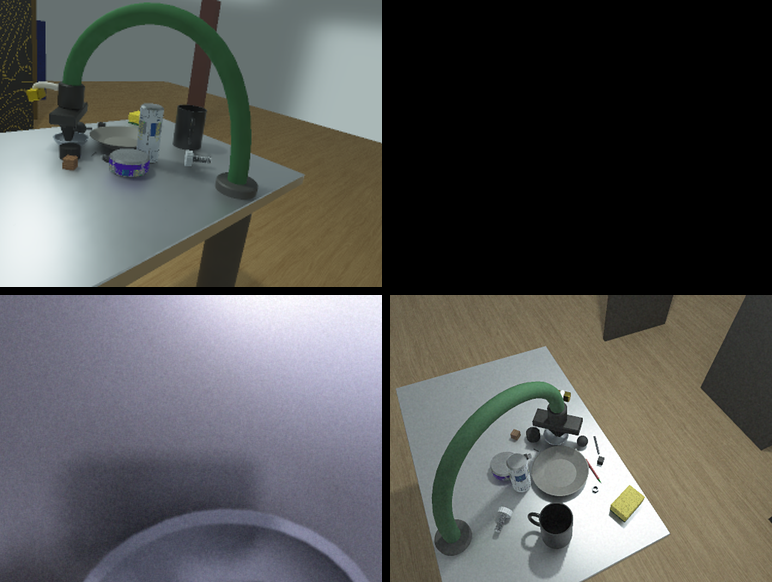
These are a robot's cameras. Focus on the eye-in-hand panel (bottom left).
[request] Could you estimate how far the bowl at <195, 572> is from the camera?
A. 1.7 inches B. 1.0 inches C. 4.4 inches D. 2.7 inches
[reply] C.
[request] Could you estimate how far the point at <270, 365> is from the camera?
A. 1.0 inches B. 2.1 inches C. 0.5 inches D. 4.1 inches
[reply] D.
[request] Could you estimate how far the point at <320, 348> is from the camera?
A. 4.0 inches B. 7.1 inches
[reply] A.
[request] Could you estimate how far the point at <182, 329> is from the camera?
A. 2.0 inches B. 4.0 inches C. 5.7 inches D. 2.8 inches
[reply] B.
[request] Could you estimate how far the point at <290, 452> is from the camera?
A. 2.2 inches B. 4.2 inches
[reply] B.
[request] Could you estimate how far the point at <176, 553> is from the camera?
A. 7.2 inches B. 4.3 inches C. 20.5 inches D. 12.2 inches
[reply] B.
